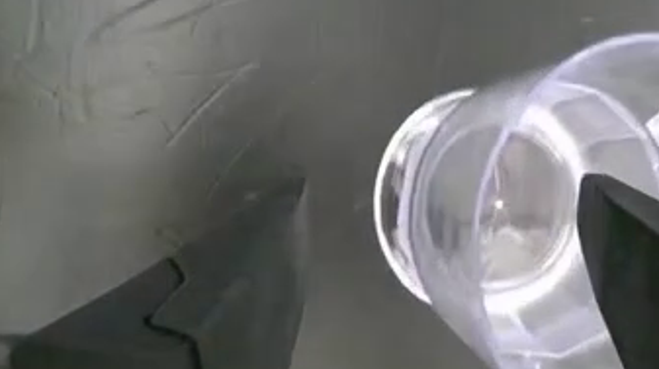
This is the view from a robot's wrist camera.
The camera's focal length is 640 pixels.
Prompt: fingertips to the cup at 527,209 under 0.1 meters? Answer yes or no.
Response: Yes

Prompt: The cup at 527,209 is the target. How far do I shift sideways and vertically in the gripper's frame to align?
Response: Right 0.026 meters, down 0.031 meters

